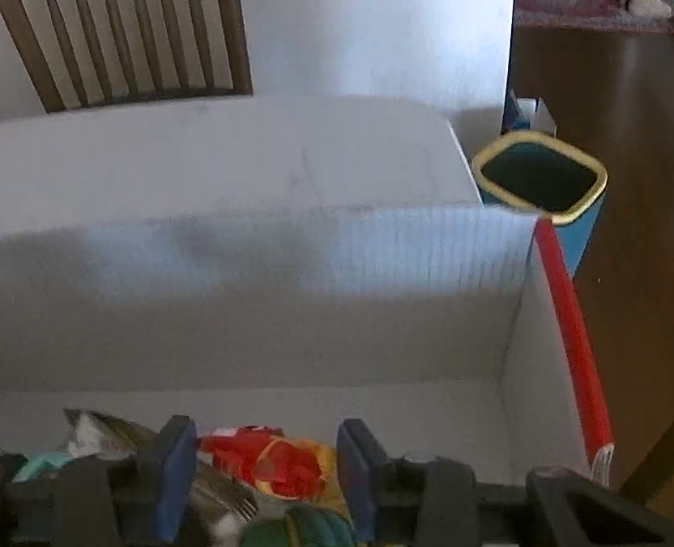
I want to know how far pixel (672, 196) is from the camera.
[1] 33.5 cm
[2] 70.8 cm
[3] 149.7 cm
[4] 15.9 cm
3
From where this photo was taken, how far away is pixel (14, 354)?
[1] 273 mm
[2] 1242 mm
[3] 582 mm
1
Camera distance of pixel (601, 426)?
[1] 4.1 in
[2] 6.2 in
2
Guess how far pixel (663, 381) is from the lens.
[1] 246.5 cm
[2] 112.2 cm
2
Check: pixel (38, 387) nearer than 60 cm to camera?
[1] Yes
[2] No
1
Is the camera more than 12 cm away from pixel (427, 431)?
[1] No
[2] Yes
2
